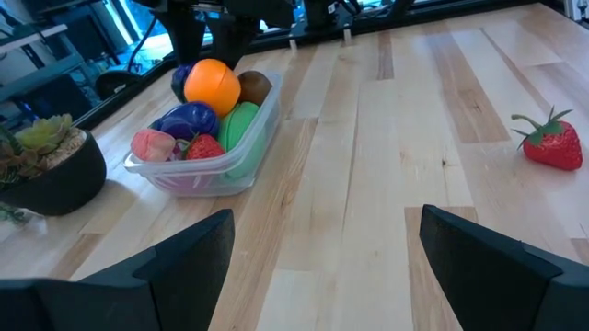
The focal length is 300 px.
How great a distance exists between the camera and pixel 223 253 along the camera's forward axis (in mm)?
94

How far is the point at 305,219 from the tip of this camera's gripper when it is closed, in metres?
0.13

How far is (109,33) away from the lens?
146.71 inches

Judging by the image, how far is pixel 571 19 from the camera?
40.2cm

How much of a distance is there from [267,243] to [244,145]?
8.1cm

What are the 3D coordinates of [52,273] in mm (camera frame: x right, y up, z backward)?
(-211, -90, -254)

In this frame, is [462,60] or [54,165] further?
[462,60]

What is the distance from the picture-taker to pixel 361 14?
0.58 metres

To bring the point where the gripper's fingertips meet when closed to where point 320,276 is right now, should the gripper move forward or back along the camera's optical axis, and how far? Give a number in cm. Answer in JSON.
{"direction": "forward", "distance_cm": 8.4}

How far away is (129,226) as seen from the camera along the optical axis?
27.9 centimetres

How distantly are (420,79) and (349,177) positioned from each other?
19.5cm

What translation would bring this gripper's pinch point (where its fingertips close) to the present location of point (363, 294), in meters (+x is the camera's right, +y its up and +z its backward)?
(0.030, -0.056, -0.068)

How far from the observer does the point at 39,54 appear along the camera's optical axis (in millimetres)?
3002

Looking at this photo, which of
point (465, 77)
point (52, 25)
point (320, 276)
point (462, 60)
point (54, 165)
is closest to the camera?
point (320, 276)

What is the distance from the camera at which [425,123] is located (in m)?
0.30

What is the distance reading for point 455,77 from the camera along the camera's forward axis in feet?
1.16

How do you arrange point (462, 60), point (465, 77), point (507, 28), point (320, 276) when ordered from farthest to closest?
point (507, 28) → point (462, 60) → point (465, 77) → point (320, 276)

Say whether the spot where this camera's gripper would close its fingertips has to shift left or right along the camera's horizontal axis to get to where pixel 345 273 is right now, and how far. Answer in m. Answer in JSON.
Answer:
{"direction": "right", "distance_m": 0.021}

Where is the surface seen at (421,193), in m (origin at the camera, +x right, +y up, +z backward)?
(0.095, -0.019, -0.228)

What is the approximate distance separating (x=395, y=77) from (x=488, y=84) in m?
0.11

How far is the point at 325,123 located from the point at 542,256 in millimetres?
286

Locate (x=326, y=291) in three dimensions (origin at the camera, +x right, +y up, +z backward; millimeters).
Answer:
(18, -76, -185)

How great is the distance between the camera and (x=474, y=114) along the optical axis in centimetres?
29.0

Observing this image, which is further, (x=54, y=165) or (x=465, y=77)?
(x=465, y=77)

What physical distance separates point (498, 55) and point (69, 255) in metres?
0.52

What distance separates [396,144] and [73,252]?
12.37 inches

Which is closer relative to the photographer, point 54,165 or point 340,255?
point 340,255
